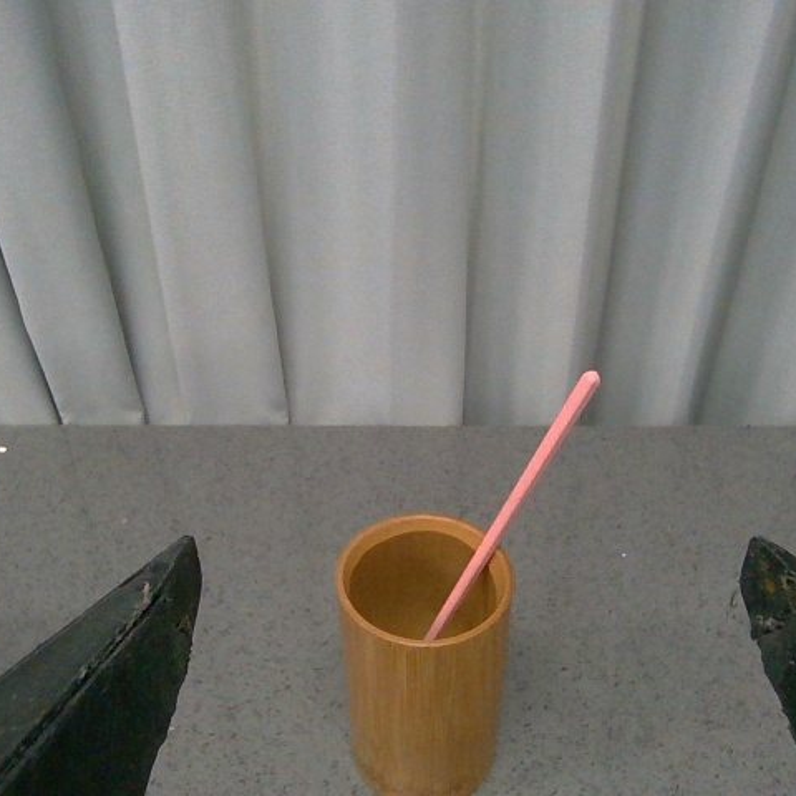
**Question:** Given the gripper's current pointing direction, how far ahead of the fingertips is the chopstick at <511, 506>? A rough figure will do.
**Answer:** Something like 16 cm.

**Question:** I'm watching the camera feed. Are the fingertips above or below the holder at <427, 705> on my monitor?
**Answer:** In the camera image, the fingertips are above the holder at <427, 705>.

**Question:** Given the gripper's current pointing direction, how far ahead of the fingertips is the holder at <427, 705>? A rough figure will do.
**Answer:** Something like 11 cm.

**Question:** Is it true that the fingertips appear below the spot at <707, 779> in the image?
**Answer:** No.

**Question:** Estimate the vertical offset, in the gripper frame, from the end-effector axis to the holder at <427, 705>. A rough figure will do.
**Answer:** Shift 19 cm down.

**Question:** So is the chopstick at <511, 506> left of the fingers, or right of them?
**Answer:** I'm going with right.

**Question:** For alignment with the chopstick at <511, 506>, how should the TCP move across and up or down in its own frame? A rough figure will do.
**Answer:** It's 4 cm right and 12 cm down.

